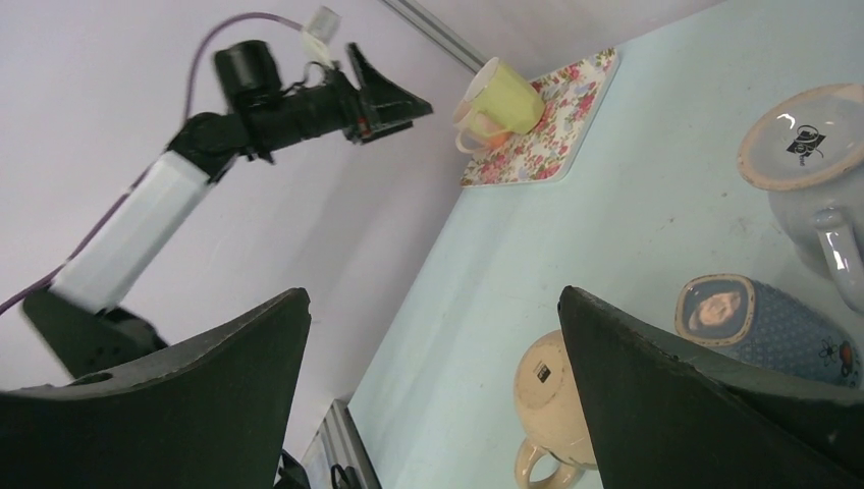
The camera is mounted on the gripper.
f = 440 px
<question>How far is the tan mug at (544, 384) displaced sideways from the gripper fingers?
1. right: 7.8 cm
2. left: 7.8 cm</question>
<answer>1</answer>
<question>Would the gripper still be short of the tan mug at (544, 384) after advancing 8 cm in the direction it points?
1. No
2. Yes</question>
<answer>1</answer>
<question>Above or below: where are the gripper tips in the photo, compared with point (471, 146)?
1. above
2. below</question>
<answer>2</answer>
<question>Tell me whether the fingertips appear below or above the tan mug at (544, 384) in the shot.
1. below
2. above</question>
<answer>2</answer>
